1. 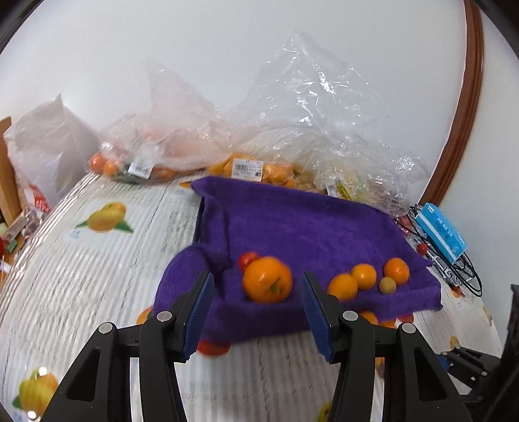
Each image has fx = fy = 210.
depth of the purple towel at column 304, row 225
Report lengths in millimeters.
307 millimetres

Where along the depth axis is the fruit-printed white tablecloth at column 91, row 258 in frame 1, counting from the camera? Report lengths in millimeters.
164 millimetres

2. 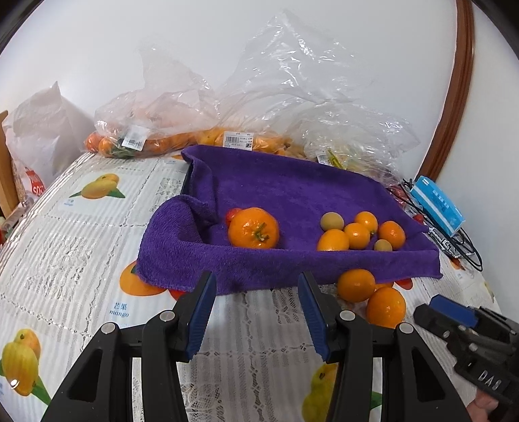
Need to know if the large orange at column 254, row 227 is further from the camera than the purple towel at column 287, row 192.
no

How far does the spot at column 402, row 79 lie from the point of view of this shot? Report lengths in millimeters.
393 millimetres

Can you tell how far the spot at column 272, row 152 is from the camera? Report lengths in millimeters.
368 millimetres

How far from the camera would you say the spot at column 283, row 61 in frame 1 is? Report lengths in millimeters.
223 millimetres

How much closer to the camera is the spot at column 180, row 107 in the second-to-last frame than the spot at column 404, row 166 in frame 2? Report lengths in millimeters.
333 millimetres

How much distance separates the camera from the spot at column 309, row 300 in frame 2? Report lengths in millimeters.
89 millimetres

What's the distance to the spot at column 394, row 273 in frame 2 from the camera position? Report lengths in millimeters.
194 millimetres

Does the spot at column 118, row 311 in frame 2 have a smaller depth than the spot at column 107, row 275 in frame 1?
yes

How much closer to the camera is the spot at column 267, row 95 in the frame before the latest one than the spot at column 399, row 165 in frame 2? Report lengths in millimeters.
85 millimetres

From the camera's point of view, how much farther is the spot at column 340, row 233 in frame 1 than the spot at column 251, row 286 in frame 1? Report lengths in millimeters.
154 millimetres

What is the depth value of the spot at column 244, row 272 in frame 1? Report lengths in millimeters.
176 millimetres

